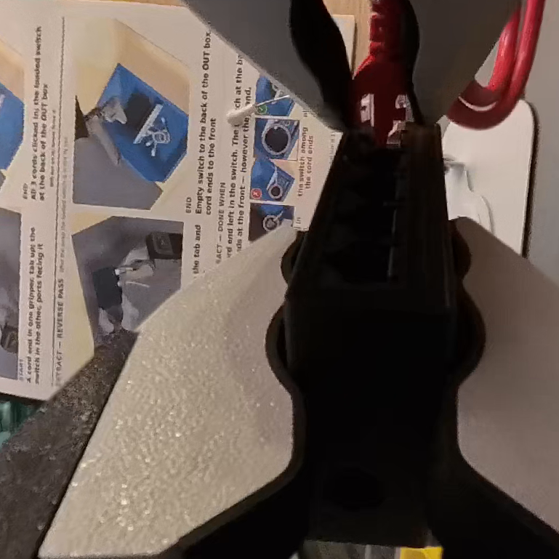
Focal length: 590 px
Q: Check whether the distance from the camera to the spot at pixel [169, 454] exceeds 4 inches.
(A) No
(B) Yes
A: A
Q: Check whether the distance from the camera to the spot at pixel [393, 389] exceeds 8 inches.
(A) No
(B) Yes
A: A
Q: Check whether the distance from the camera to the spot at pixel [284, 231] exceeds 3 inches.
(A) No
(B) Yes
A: B
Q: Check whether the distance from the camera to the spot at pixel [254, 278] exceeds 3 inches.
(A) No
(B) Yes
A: B
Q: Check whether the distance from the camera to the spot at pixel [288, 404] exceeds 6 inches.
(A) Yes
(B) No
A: B
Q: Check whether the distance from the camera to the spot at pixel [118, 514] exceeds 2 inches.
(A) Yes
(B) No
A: A
